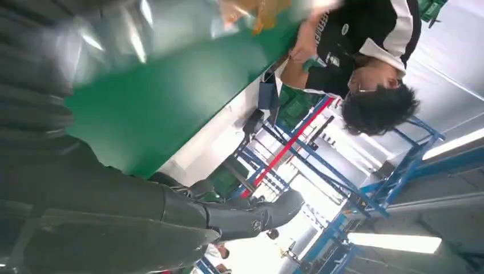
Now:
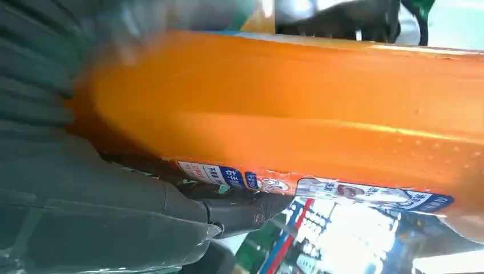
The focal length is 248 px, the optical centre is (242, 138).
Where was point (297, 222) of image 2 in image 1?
[257, 179]
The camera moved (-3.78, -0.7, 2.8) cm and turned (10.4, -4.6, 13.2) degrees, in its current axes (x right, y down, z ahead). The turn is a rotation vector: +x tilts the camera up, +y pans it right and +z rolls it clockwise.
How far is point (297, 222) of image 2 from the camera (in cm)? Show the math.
Same point in image 1: (257, 179)
Lens distortion: small
Without the rotation = (257, 179) rotated by (-10.4, 4.6, -13.2) degrees = (293, 220)
Shift in x = 293 - 297 = -4 px, too small to triangulate
Estimated depth ≈ 256.8 cm
